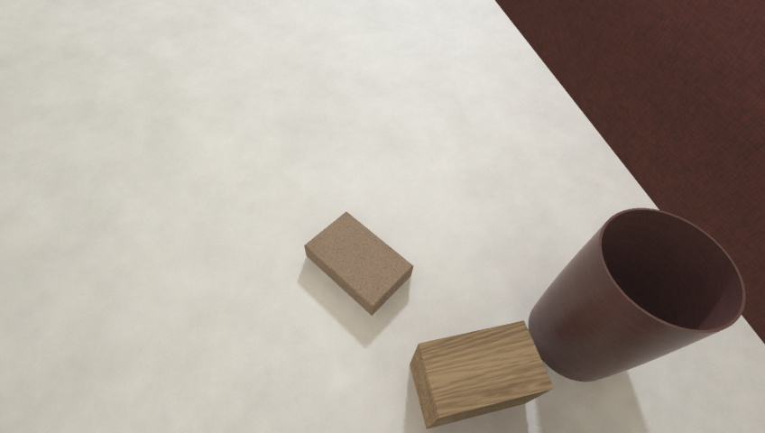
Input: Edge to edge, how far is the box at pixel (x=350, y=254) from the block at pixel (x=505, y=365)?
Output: 5.0 cm
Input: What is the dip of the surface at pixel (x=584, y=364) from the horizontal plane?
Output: 88°
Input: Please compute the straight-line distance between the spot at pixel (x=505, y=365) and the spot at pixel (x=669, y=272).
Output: 13.5 cm
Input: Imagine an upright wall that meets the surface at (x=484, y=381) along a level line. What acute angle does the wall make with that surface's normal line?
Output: 0°
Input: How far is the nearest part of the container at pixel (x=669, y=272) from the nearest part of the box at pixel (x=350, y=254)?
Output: 10.7 cm
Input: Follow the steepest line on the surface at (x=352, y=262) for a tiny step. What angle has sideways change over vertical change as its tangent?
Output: 90°
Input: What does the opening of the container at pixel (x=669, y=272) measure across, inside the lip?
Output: 7.9 cm
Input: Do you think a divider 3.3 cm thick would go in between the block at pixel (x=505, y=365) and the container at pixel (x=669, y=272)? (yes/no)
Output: no
